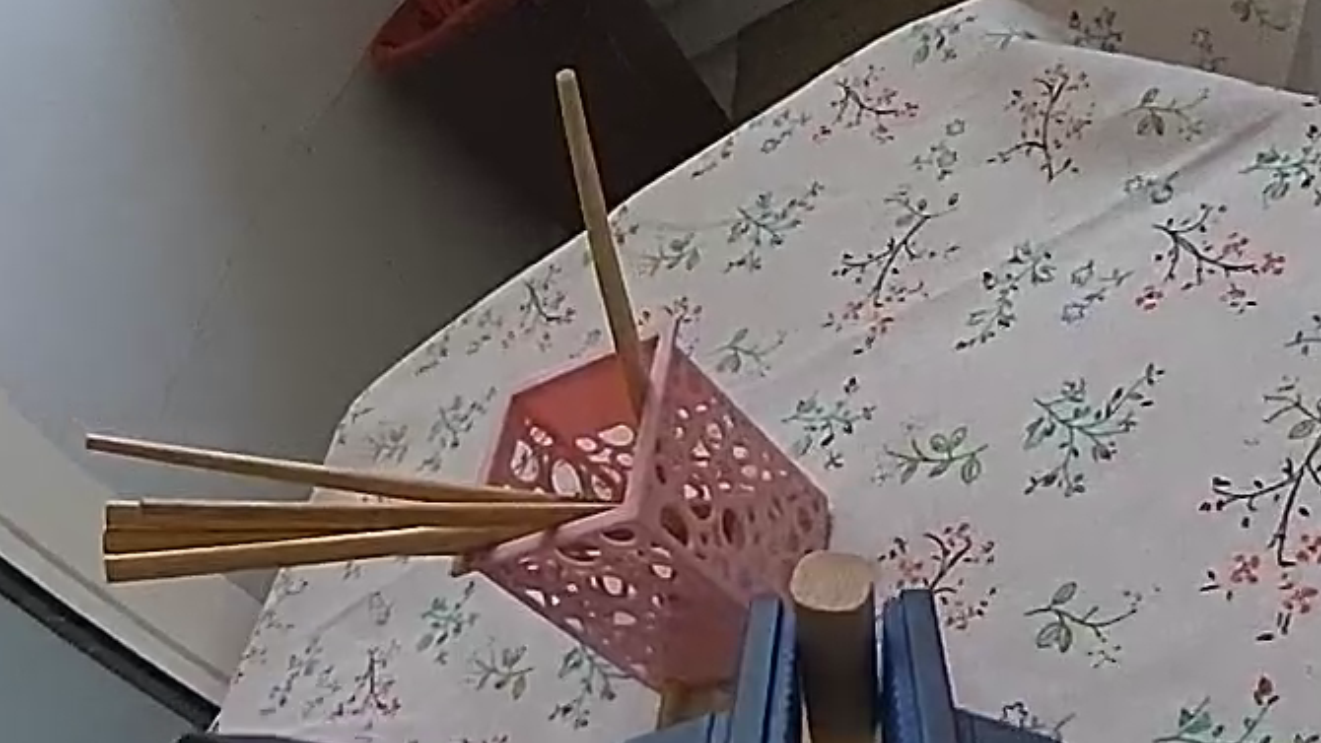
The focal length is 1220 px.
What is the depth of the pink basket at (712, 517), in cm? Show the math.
Actual size: about 9.3 cm
Edges: (558, 624), (721, 392)
Size in the image = sqrt((721 - 558)^2 + (624 - 392)^2) = 284 px
Distance = focal length * actual size / size in the image = 1220 * 9.3 / 284 = 40.0 cm
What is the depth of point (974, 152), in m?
0.524
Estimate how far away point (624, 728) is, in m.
0.420
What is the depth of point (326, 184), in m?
1.023
